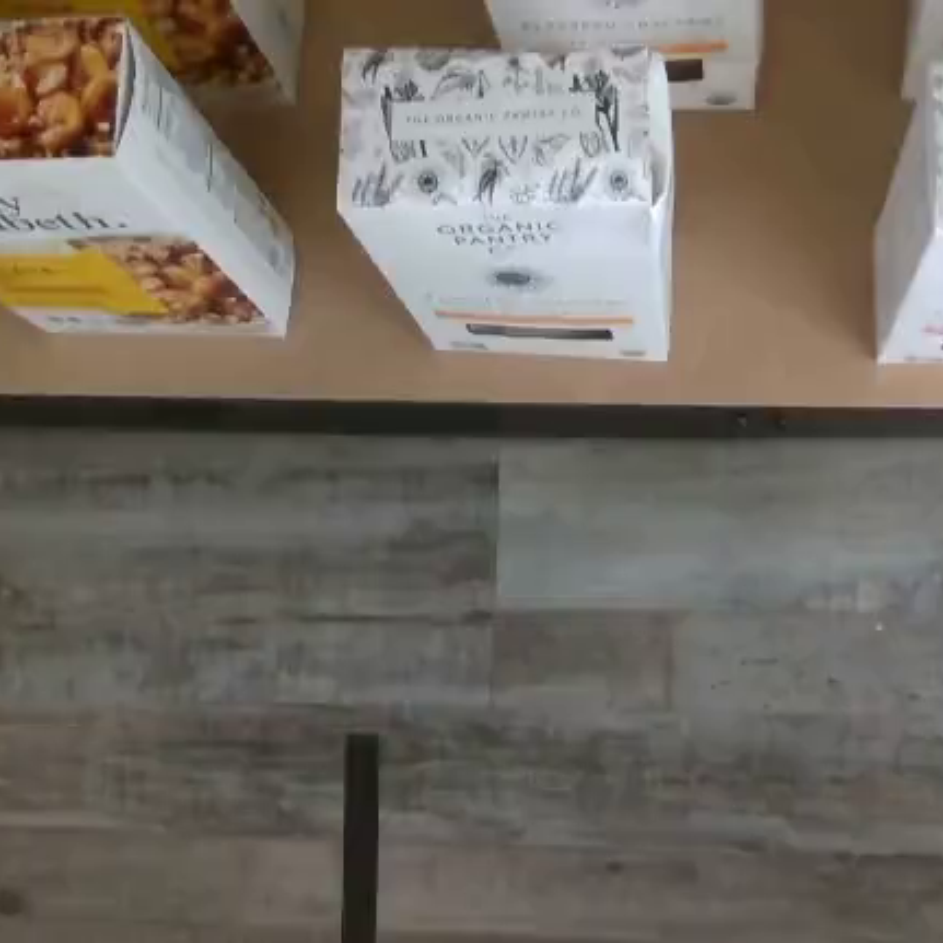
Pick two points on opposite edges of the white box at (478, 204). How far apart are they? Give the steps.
Real size ≈ 12.4 cm
Edges: (338, 204), (670, 204)
Apparent size = 670 - 338 = 332 px
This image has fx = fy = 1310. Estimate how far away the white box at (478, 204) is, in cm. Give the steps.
Distance = focal length × real size / apparent size = 1310 × 12.4 / 332 = 48.9 cm
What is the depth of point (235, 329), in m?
0.671
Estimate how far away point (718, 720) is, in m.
0.696
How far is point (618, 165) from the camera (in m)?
0.479
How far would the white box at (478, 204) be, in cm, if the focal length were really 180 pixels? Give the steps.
Distance = focal length × real size / apparent size = 180 × 12.4 / 332 = 6.7 cm
